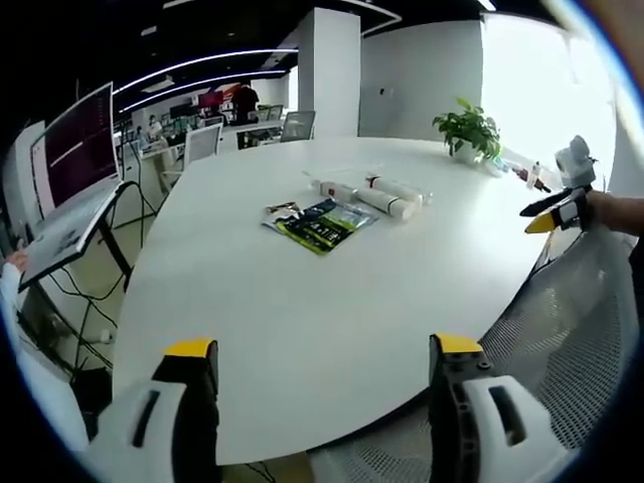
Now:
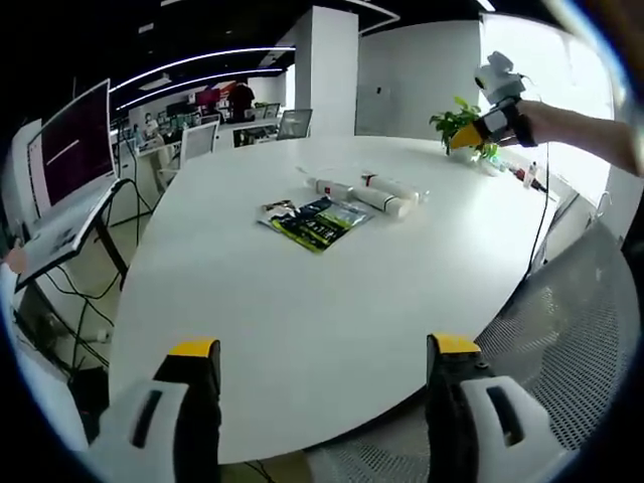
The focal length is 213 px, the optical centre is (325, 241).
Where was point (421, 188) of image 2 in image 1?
[424, 190]
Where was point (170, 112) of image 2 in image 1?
[174, 114]
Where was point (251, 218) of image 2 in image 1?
[255, 220]
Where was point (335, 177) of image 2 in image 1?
[340, 179]
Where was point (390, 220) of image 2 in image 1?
[394, 222]
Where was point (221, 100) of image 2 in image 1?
[225, 102]
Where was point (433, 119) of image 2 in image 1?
[436, 120]
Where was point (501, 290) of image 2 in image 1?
[504, 291]
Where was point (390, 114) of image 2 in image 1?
[394, 115]
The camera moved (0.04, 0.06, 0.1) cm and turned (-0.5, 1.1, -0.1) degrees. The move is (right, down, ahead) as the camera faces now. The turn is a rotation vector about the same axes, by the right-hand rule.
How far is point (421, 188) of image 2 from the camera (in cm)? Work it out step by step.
In image 1: (424, 190)
Lens distortion: too large to triangulate
Depth ≈ 53.3 cm
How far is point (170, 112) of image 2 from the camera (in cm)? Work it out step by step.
In image 1: (174, 114)
Lens distortion: too large to triangulate
Depth ≈ 340.1 cm
